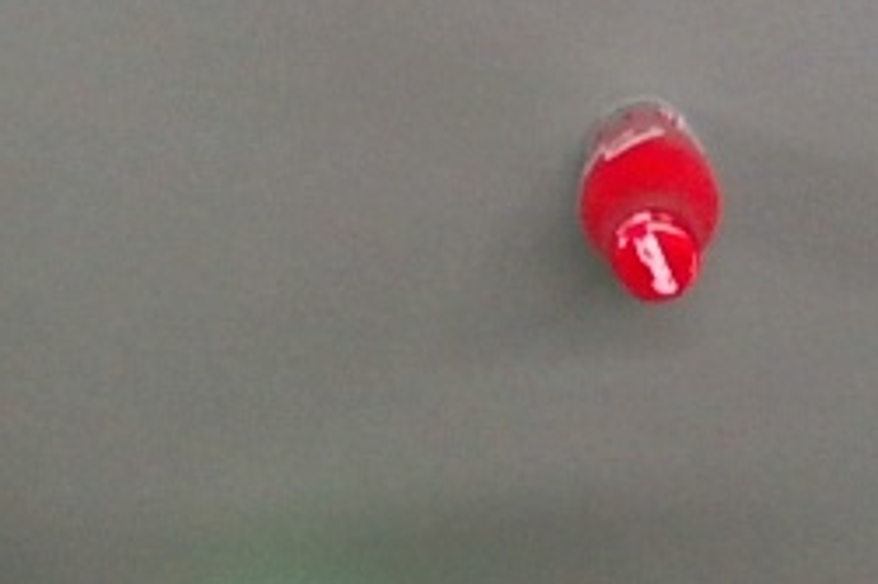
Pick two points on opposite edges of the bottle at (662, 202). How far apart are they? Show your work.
True span ≈ 4.8 cm
Endpoints: (582, 202), (718, 202)
Apparent span = 718 - 582 = 136 px
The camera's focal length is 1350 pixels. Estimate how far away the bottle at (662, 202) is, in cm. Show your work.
Distance = focal length · true span / apparent span = 1350 · 4.8 / 136 = 47.6 cm
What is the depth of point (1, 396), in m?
0.63
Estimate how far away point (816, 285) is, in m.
0.61
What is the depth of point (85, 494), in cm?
63.7
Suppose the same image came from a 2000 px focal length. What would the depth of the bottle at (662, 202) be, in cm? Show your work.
Distance = focal length · true span / apparent span = 2000 · 4.8 / 136 = 70.6 cm
